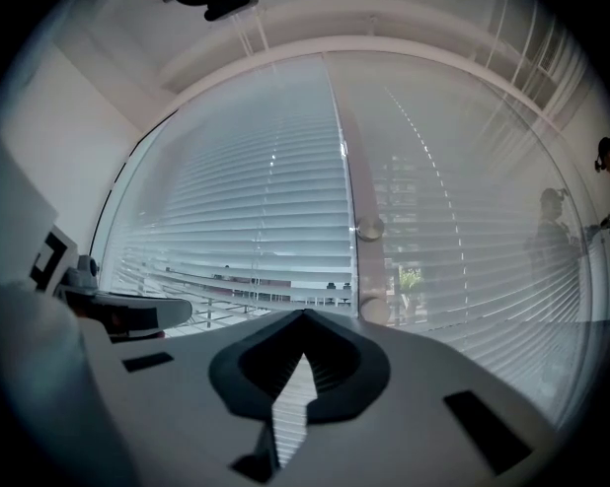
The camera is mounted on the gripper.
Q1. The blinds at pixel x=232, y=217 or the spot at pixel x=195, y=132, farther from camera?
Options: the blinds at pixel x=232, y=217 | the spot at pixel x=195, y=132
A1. the spot at pixel x=195, y=132

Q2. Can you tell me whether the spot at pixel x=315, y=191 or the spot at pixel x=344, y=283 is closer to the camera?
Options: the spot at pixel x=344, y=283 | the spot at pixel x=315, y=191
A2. the spot at pixel x=344, y=283

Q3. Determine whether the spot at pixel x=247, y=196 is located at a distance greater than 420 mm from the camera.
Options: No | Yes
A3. No

